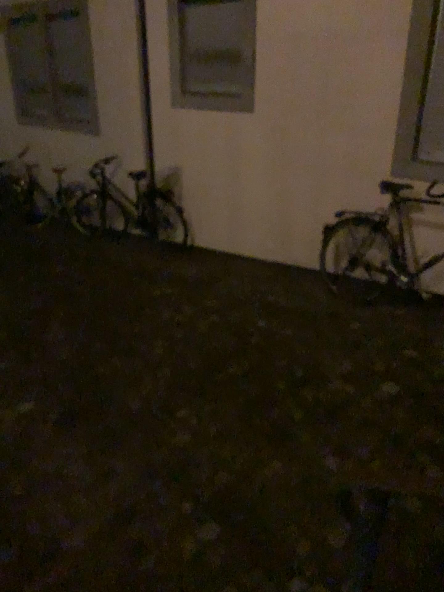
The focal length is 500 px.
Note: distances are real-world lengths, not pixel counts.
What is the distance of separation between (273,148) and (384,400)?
2.66 meters

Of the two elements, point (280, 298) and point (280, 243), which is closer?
point (280, 298)

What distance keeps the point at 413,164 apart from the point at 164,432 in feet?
9.07

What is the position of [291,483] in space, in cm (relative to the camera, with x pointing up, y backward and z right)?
(-90, -230, 33)

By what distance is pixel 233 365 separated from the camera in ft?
11.0

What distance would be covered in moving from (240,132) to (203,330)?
210cm

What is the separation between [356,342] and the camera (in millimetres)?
3541

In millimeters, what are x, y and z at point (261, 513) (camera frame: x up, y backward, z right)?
(-963, -2139, 173)

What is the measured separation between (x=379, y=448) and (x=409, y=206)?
7.16 ft

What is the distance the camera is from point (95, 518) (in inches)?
85.2

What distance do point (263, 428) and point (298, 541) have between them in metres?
0.75

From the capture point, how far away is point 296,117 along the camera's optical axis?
14.3ft

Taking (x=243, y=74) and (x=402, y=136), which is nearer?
(x=402, y=136)

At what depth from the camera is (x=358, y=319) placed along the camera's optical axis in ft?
12.7

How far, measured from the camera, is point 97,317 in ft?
13.8

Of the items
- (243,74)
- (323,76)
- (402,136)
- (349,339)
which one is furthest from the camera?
(243,74)

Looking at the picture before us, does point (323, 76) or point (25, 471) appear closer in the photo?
point (25, 471)

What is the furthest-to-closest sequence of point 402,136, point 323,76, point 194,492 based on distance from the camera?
point 323,76, point 402,136, point 194,492

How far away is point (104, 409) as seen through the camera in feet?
9.64

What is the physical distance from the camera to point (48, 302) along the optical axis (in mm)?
4477

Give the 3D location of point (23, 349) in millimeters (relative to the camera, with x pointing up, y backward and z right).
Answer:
(-446, -3717, -1480)

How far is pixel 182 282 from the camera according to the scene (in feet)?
16.2

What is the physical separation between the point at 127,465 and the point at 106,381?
85 cm
